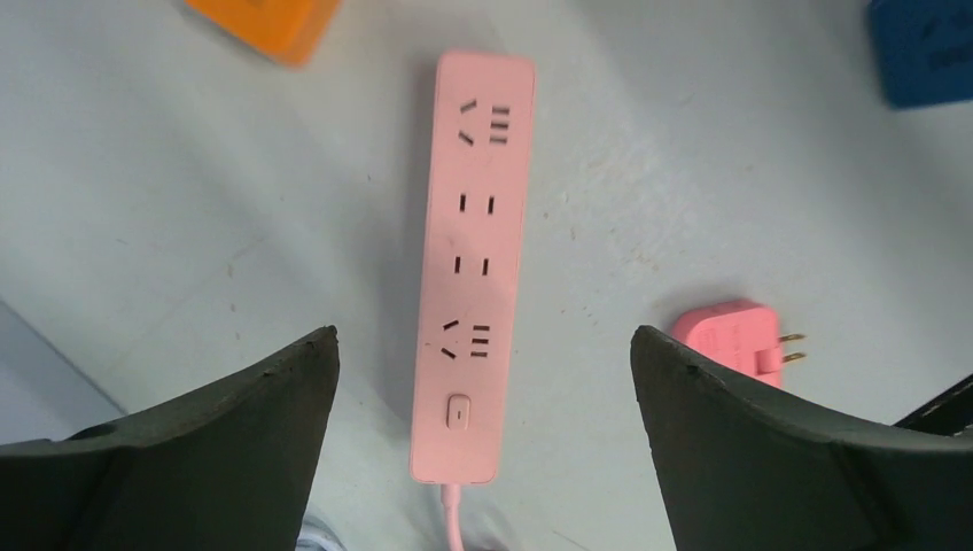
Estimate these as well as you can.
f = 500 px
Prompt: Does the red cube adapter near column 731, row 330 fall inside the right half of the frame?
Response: Yes.

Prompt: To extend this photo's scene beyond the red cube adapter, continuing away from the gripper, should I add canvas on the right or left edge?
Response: Right.

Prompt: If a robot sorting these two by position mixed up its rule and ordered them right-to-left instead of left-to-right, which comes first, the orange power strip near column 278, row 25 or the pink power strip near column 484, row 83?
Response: The pink power strip.

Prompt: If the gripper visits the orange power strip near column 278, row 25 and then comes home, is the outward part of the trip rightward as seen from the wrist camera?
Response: No.

